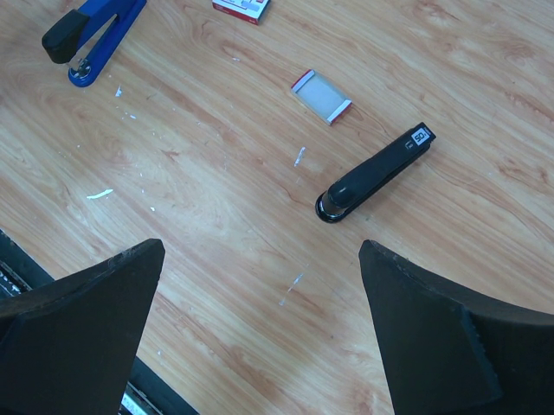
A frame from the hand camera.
Query: Find: distance between gripper tips and the blue stapler. Give it in centimetres. Number only.
Result: 41
